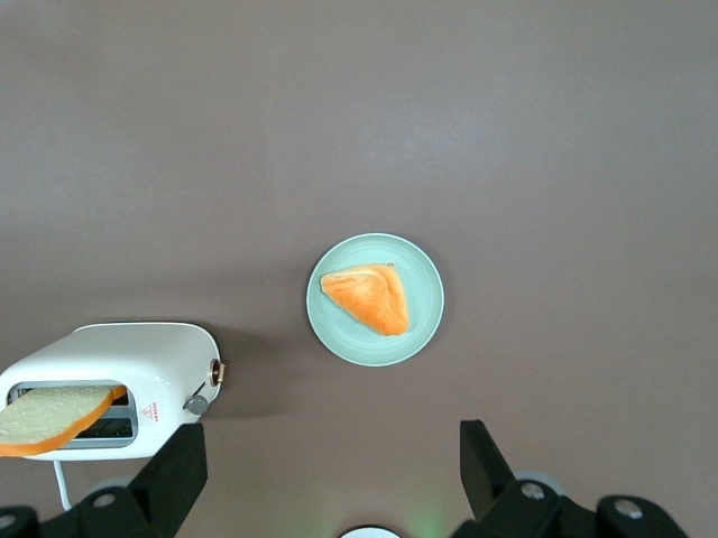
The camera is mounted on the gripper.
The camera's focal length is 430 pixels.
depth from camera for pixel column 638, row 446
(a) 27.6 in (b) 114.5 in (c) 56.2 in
a

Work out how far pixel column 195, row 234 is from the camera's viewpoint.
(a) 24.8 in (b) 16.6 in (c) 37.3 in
a

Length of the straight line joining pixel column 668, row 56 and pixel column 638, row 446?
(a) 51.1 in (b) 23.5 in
b

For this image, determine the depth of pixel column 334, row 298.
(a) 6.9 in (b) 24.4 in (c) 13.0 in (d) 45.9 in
b

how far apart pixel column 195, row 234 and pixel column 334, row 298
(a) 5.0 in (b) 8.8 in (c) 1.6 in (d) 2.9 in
b

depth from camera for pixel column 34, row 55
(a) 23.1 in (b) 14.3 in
a

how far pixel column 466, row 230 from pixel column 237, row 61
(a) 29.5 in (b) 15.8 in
b

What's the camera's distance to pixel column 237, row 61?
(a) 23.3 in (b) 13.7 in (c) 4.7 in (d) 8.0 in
a

